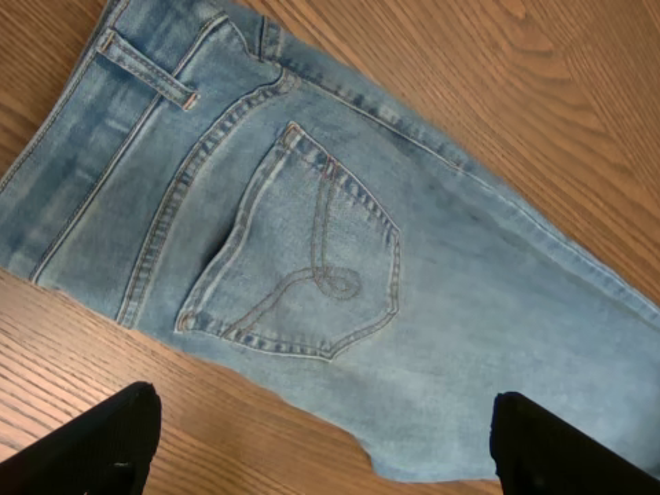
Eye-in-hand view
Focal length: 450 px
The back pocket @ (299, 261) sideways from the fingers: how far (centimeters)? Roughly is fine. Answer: left: 2
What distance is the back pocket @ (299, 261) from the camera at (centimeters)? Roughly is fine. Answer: 30
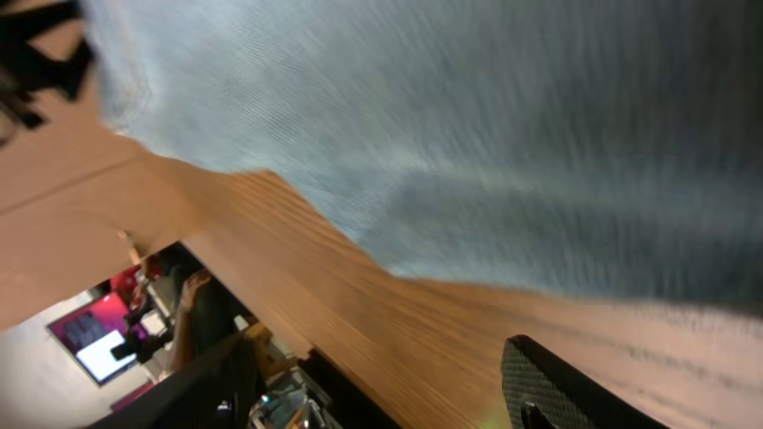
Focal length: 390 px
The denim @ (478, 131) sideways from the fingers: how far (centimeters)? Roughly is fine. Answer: right: 3
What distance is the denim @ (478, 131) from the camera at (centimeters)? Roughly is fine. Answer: 11
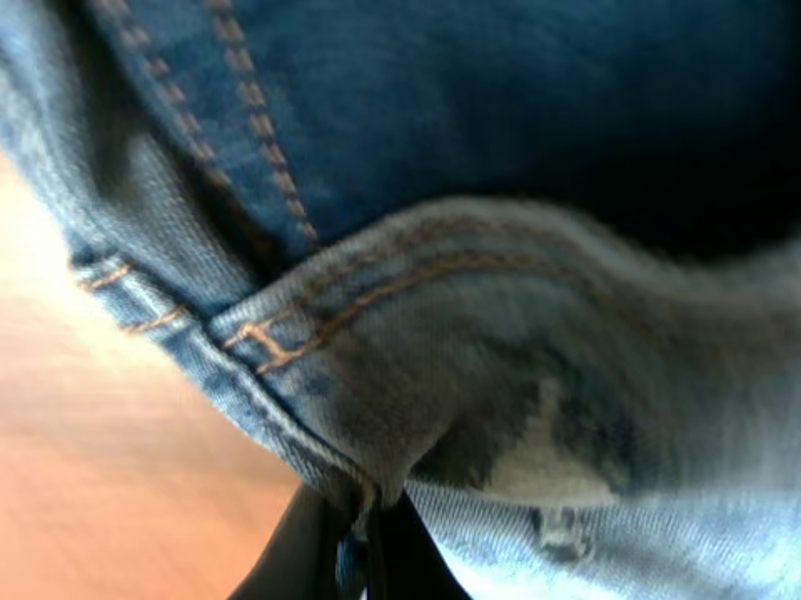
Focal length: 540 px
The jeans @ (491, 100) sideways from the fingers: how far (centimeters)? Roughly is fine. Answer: right: 2
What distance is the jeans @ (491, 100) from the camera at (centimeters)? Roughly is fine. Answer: 7
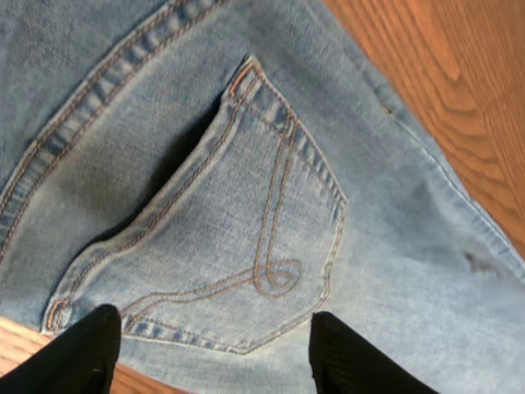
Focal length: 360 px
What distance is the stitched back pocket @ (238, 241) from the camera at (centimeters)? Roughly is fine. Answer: 23
